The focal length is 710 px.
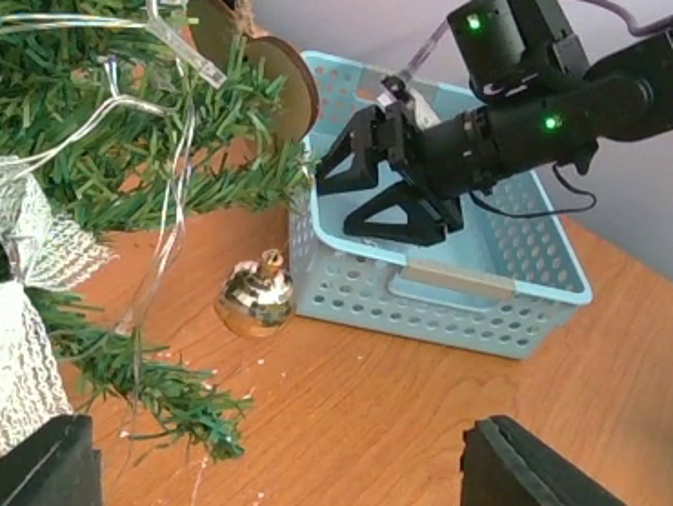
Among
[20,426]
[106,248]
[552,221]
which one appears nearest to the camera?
[20,426]

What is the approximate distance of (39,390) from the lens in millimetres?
214

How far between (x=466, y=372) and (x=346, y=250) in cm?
15.0

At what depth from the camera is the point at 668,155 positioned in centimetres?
77.0

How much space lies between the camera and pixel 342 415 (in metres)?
0.477

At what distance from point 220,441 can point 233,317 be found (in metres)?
0.086

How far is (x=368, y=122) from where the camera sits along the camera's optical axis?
53.1cm

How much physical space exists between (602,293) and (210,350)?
0.395 metres

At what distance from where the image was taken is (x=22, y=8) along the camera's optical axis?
0.578 ft

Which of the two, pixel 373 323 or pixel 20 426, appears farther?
pixel 373 323

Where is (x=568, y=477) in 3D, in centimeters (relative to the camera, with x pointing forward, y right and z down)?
(7.8, 2.4, 2.3)

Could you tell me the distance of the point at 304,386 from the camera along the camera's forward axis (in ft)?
1.590

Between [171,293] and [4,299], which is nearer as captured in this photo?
[4,299]

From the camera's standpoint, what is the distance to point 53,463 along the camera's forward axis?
0.269 ft

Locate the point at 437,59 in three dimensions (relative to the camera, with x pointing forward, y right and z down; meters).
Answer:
(0.868, 0.122, -0.237)

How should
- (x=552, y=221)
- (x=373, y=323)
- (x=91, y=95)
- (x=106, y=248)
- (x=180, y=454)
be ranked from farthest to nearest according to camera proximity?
(x=552, y=221) > (x=373, y=323) > (x=180, y=454) > (x=106, y=248) > (x=91, y=95)

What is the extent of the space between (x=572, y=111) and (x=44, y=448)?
17.53 inches

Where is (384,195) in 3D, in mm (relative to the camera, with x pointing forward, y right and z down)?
(575, 38, -46)

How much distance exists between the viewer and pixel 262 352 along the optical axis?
0.494 m

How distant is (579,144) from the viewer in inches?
18.90

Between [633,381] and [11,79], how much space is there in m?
0.551

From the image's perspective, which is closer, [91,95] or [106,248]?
[91,95]
